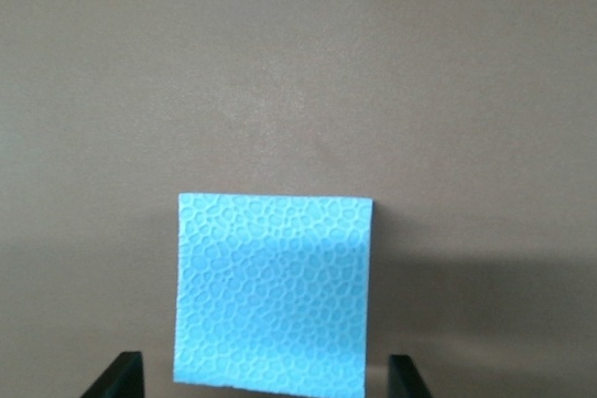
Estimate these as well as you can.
The scene depth at the blue block is 127 millimeters.
Side to side, the width of the blue block is about 58 millimeters.
